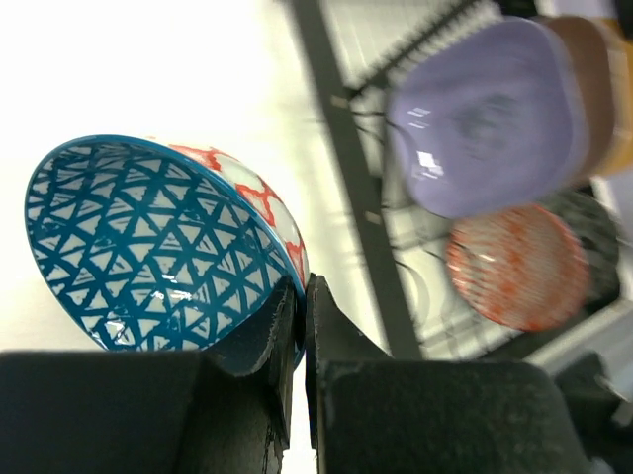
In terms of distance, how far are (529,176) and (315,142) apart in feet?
0.592

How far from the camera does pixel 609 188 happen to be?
562 mm

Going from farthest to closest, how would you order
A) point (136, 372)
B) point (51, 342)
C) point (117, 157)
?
point (51, 342) > point (117, 157) > point (136, 372)

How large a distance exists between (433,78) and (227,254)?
0.269m

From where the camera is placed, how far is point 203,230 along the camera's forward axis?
0.528 ft

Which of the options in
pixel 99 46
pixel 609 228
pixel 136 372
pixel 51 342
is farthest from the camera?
pixel 609 228

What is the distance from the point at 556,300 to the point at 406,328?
157mm

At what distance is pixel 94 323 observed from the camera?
0.542ft

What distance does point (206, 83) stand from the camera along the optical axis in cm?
31.5

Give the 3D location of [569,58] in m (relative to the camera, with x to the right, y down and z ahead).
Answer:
(0.197, -0.145, 0.304)

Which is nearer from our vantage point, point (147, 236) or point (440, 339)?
point (147, 236)

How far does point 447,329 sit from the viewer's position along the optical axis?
0.365 meters

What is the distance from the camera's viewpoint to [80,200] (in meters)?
0.148

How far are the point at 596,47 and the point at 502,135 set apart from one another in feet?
0.289

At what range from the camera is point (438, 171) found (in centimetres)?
36.0

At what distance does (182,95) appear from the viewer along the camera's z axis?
0.306 m

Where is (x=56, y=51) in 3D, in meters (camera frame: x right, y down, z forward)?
(-0.190, -0.135, 0.272)

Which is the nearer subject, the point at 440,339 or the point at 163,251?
the point at 163,251

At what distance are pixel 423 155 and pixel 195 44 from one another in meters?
0.223

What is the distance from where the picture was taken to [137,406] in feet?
0.103

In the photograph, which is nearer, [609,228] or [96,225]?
[96,225]

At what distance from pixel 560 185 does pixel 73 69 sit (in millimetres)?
362

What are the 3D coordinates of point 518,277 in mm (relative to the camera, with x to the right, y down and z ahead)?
(189, 36, 369)
